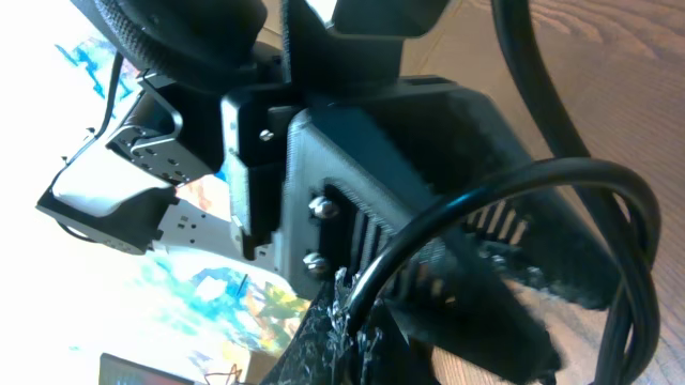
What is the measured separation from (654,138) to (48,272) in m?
1.74

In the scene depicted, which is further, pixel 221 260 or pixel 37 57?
pixel 37 57

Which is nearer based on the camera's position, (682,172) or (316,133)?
(316,133)

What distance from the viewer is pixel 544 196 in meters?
0.10

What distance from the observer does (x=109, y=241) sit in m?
0.38

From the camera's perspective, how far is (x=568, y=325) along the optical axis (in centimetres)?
28.4

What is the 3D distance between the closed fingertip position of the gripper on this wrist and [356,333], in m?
0.03

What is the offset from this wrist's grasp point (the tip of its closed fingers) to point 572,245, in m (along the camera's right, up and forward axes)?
(0.067, 0.019, 0.005)

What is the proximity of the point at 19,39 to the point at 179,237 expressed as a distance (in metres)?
0.83

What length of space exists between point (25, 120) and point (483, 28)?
1125 millimetres

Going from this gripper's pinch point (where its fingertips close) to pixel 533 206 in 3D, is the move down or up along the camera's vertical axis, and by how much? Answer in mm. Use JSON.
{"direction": "up", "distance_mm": 30}

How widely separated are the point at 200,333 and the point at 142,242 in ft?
4.21

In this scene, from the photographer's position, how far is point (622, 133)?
0.30 m

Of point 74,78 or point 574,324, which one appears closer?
point 574,324

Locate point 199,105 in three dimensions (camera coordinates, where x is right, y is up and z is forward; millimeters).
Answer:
(-76, 46, 188)

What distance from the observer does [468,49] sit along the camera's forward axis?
0.66 metres

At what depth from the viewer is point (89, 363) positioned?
1.53 meters

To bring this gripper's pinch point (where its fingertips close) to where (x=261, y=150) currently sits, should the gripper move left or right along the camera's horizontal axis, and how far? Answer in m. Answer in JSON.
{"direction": "left", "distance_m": 0.025}

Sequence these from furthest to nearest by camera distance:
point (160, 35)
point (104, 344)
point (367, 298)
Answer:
point (104, 344) → point (160, 35) → point (367, 298)

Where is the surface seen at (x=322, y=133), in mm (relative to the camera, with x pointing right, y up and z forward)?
(-4, 15, 92)

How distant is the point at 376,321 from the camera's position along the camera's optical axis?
71 millimetres

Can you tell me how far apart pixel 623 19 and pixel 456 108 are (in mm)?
366

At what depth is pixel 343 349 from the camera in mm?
62

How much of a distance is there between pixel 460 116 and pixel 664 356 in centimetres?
23.4

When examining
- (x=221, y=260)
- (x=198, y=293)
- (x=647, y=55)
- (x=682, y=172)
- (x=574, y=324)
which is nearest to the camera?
(x=682, y=172)

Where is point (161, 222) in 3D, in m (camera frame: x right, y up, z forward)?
(-0.216, -0.039, 0.418)

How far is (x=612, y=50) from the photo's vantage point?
13.65 inches
